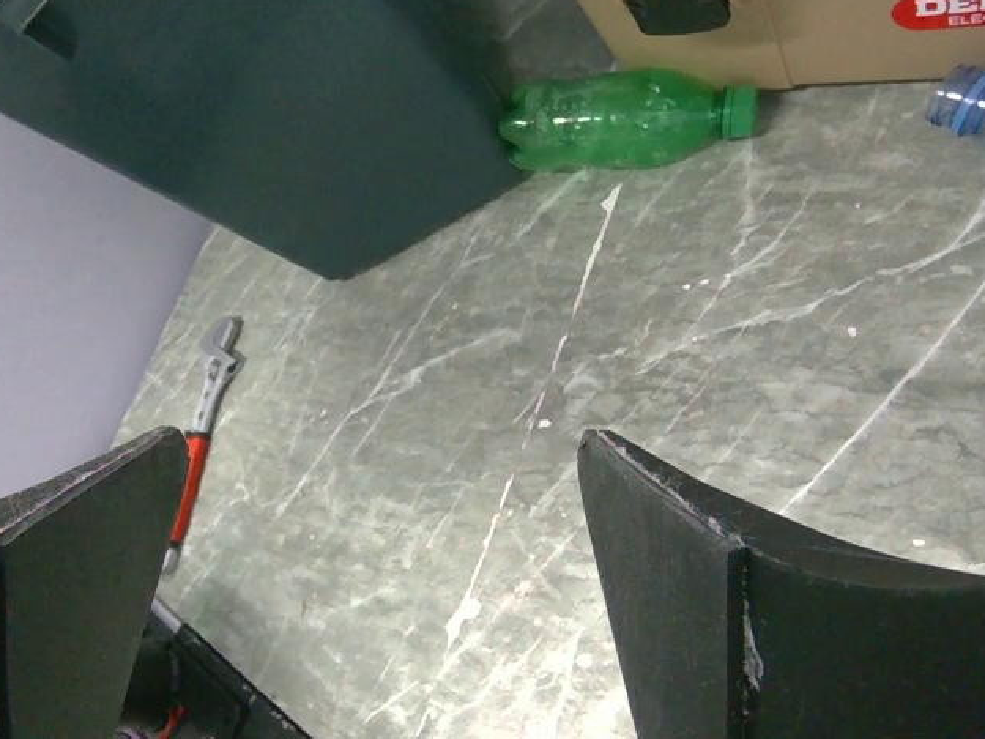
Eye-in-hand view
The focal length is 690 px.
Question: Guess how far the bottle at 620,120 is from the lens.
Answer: 43.6 centimetres.

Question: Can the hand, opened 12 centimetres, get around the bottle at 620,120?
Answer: Yep.

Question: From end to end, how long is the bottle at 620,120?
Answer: 16.0 centimetres.

